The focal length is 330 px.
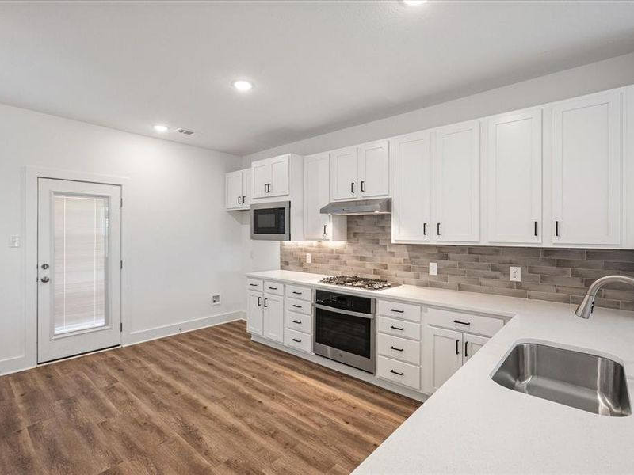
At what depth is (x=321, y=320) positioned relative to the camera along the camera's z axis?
3536 millimetres

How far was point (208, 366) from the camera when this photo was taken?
3.57 metres

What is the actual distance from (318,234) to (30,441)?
299 cm

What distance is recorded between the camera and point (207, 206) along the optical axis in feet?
16.7

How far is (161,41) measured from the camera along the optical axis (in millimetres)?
2205

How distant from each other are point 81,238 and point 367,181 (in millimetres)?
3396

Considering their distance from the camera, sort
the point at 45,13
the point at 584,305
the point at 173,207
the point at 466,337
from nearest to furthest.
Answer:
the point at 584,305
the point at 45,13
the point at 466,337
the point at 173,207

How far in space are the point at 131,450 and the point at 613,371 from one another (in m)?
2.76

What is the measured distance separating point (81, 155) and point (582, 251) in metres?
5.08

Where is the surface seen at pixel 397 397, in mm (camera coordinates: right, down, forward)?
(705, 1406, 2920)

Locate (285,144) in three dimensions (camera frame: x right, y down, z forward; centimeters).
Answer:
(-46, -136, 482)

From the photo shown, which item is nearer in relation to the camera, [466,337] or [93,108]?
[466,337]

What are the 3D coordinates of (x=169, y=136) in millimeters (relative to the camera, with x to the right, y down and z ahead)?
(-1993, -1366, 4432)

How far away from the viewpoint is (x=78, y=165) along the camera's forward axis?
3817 millimetres

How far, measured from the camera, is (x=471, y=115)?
3077mm

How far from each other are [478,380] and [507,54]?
90.4 inches

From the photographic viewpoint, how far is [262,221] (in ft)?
14.6

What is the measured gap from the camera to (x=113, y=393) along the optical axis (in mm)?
2953

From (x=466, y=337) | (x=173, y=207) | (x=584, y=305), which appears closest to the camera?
(x=584, y=305)

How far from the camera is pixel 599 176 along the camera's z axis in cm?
224

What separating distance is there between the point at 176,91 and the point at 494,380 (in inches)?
127

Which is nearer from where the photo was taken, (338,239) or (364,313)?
(364,313)

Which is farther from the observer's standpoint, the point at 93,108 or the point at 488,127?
the point at 93,108
